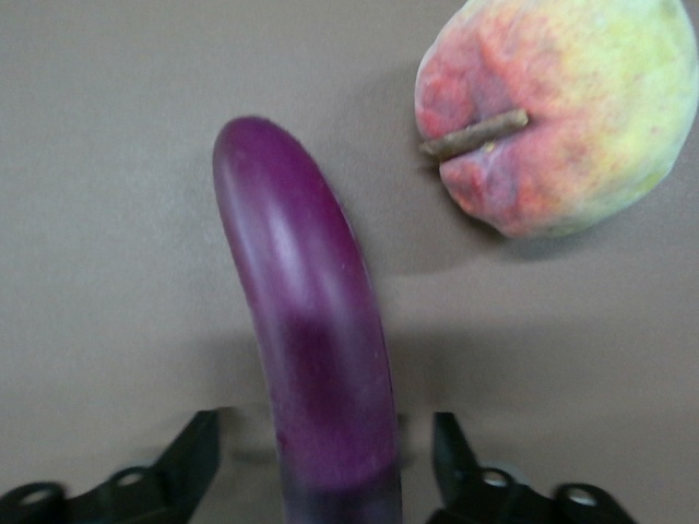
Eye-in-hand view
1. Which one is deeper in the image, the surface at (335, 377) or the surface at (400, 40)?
the surface at (400, 40)
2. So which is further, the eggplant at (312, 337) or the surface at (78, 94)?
the surface at (78, 94)
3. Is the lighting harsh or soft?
The lighting is fairly soft, with diffuse shadows.
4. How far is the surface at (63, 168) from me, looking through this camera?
15.0 cm
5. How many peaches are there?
Just one.
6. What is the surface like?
It is a plain, greyish-beige surface.
